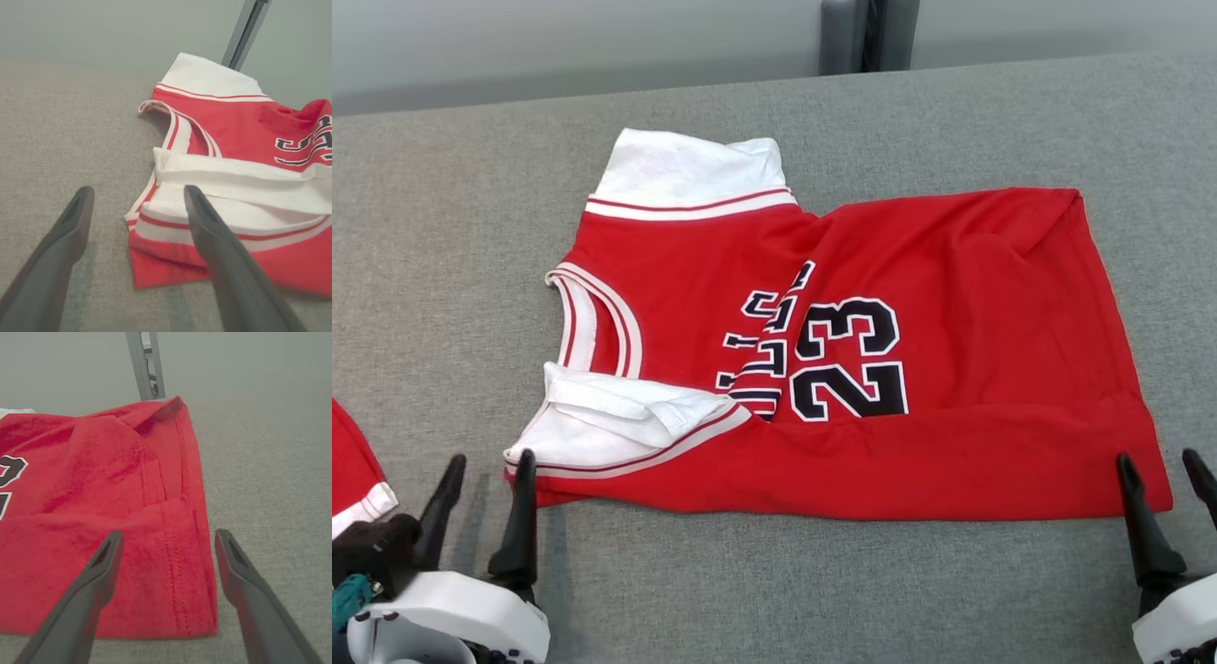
How far from the camera would you say the sleeve hem at (171,222) is, in mm?
127 millimeters
Need depth of the surface at (38,285) from the camera. Use mm.
56 millimeters
Which sits in front relative to the camera, the surface at (241,101) or the surface at (30,45)?
The surface at (241,101)
How far away does the surface at (207,51) sit from the point where this was shot, in mm?
644 millimeters
